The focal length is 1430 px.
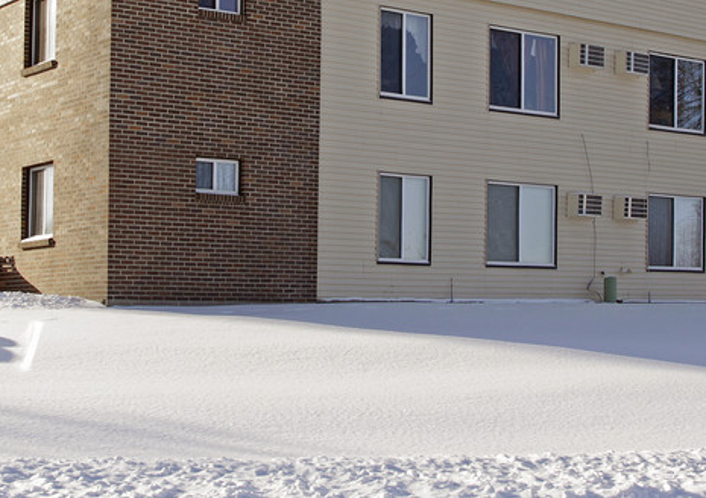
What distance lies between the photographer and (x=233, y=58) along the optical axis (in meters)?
19.5

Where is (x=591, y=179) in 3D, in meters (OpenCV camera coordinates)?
(3.92, -1.15, 23.92)

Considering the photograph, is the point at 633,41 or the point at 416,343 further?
the point at 633,41

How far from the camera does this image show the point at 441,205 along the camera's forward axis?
72.2ft

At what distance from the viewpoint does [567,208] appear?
23.5m

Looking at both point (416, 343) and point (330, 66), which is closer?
point (416, 343)

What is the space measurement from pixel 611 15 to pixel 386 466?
1630 cm

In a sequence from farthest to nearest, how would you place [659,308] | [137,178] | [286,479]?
[659,308] → [137,178] → [286,479]

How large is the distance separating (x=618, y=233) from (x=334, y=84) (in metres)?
6.25

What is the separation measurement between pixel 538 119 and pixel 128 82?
751 centimetres

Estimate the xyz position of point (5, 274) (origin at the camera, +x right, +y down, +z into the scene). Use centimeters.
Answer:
(-520, 38, 2125)

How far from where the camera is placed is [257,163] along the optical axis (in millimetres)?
19798

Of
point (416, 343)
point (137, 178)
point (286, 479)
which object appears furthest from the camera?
point (137, 178)

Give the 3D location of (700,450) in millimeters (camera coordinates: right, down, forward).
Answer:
(2451, 1411, 10455)

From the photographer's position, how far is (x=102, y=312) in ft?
58.5

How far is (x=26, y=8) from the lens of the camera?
2095 cm

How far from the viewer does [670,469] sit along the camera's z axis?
9567 millimetres

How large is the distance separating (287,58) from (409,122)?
95.4 inches

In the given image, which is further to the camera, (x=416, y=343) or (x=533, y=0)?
(x=533, y=0)

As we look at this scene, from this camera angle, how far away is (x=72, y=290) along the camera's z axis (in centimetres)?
1945

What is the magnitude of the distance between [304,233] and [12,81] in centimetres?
510

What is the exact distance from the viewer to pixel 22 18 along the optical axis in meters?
21.0

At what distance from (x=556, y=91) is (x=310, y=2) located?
517cm
